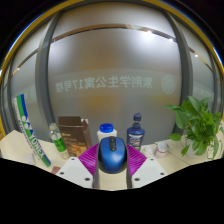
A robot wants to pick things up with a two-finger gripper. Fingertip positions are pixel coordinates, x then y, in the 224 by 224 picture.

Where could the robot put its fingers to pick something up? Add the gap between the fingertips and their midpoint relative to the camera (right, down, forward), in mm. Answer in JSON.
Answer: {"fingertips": [[154, 147], [168, 152]], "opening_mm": 90, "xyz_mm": [266, 206, 381]}

